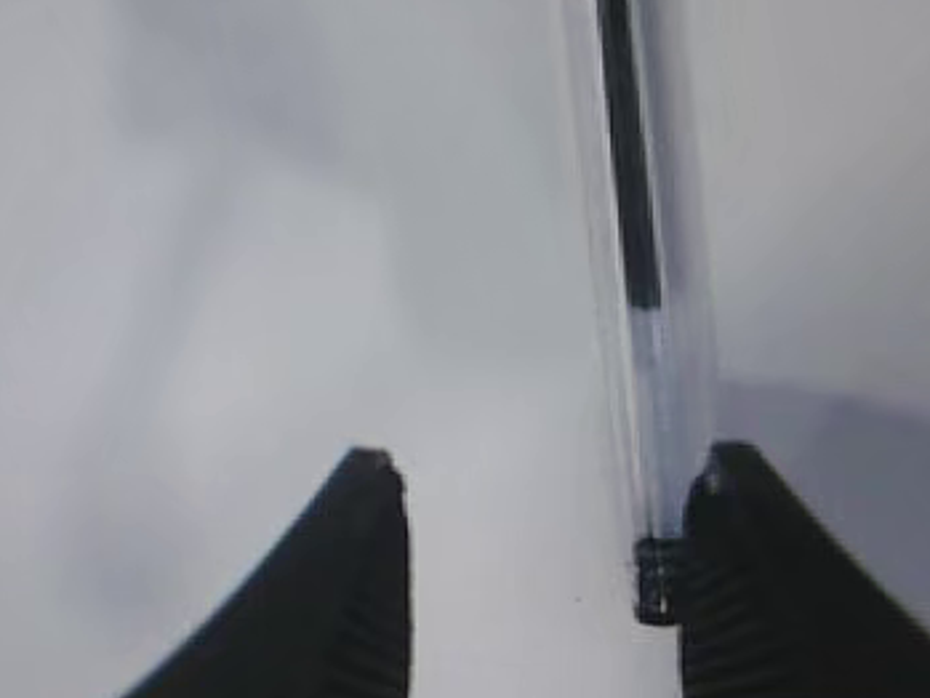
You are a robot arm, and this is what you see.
What is the lateral distance, with direction, from the gripper tips to the pen at pixel (614, 129), in mm? A rough figure will do. right: 10
Measured only along the gripper's pointing direction, how far away from the fingertips is the pen at pixel (614, 129), in mm? A rough figure will do. 45
How far should the fingers shift up or down, in the wrist frame, to be in line with the pen at pixel (614, 129), in mm? A rough figure will do. up: 18
